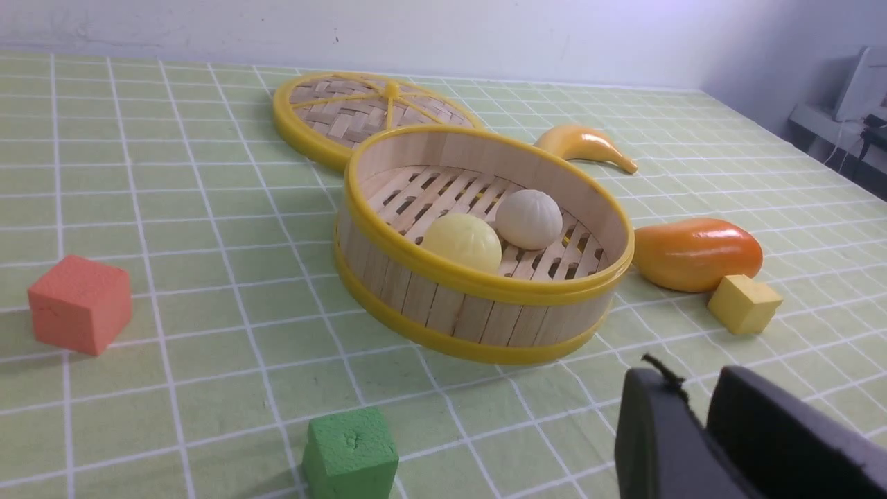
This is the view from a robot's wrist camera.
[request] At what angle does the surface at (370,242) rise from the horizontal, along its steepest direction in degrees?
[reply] 88 degrees
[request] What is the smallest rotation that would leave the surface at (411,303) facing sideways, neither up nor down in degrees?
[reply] 0 degrees
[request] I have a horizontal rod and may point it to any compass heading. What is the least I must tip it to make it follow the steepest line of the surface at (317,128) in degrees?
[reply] 9 degrees
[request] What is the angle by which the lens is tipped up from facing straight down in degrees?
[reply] 57 degrees
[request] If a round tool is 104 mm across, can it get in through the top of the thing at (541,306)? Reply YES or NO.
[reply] YES
